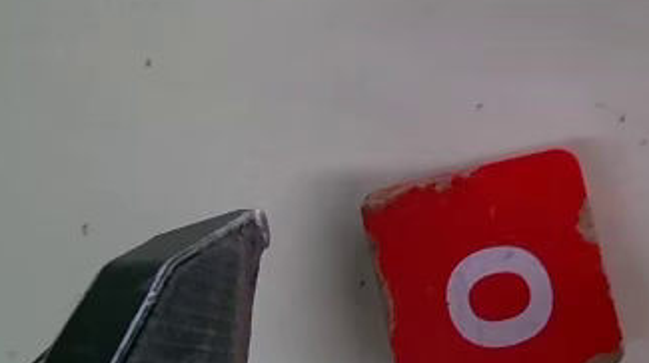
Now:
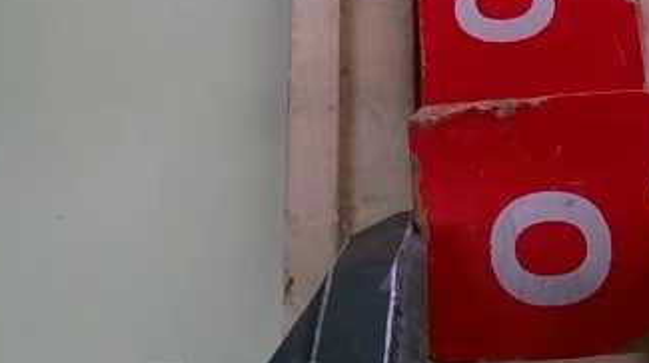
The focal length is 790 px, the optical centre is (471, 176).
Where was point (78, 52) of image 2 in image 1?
out of view
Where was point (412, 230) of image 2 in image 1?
on the gripper
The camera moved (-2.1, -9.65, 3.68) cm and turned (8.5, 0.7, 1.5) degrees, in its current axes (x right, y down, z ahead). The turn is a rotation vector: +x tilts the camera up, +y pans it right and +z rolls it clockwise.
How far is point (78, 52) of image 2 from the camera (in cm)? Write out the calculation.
In image 1: out of view, so can't triangulate
Estimated depth ≈ 12.4 cm
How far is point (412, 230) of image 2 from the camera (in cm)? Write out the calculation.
In image 1: it moves with the camera, so can't triangulate
Estimated depth ≈ 9.3 cm
